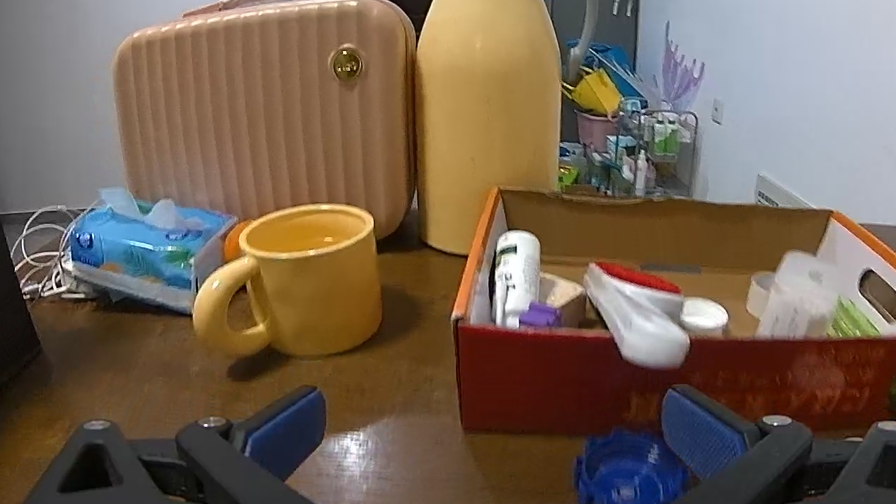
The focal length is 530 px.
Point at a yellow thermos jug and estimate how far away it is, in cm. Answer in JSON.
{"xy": [490, 91], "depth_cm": 44.0}
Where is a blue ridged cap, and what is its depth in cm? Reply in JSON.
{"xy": [629, 478], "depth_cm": 23.7}
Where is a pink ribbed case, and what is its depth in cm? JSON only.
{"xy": [250, 114], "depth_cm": 43.0}
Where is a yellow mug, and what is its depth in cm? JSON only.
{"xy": [313, 279], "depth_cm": 31.7}
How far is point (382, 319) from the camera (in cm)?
38.3
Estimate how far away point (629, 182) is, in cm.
213.1
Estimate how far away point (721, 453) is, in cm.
10.5
